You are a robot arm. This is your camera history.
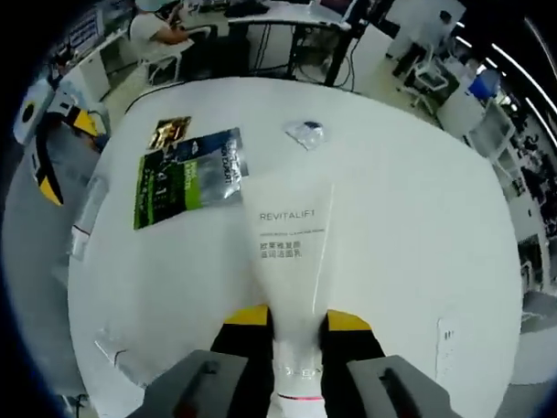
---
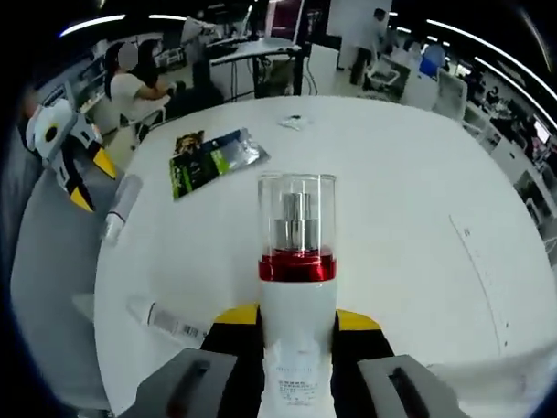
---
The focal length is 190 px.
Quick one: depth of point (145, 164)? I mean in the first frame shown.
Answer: ~22.4cm
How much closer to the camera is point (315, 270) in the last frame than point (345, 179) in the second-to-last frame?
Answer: 16.3cm
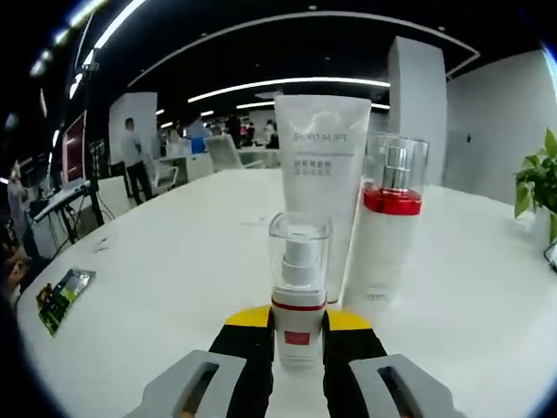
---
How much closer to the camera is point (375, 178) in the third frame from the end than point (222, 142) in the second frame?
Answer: 7.4cm
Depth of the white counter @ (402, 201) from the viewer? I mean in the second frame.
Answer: ~24.4cm
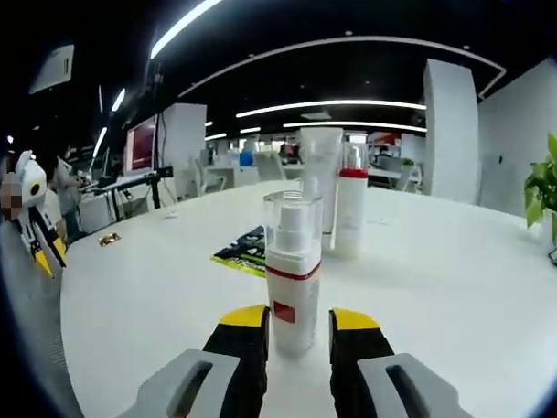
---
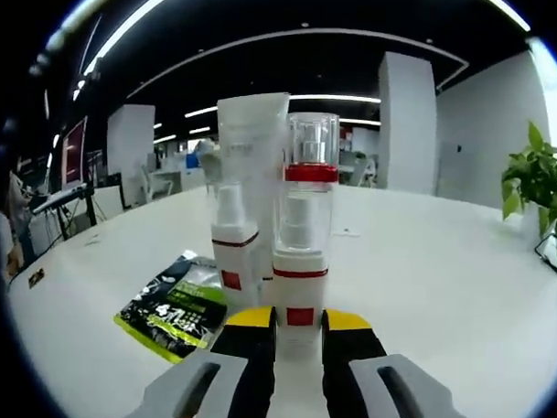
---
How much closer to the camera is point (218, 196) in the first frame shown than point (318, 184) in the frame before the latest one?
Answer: 4.4cm
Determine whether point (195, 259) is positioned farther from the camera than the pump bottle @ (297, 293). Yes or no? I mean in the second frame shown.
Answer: yes
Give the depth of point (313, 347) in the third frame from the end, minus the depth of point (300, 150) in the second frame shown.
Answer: -21.0cm
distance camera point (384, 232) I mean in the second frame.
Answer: ~21.4cm
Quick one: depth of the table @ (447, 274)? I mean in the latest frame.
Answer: ~17.9cm
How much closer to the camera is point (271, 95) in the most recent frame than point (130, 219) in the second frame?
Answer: 10.4cm
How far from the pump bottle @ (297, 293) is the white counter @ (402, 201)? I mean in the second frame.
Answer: ~24.5cm
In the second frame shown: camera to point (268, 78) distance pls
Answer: ~178.3cm
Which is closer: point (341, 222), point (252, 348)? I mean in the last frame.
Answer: point (252, 348)
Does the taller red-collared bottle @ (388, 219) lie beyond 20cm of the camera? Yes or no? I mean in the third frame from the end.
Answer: no
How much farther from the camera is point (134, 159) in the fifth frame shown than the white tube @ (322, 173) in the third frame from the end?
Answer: 326.3cm
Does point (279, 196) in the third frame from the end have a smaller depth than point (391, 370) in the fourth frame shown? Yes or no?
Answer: no
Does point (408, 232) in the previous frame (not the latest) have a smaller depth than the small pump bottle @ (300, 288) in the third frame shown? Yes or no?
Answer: no
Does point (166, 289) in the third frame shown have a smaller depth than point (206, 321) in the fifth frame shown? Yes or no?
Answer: no
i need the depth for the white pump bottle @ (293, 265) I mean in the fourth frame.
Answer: ~9.2cm
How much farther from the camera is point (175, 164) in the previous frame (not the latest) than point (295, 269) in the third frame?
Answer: 395.4cm
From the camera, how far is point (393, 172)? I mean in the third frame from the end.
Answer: ~10.1cm
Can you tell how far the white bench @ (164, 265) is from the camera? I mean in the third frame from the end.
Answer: ~24.7cm
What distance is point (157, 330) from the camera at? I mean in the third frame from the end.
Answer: ~14.1cm
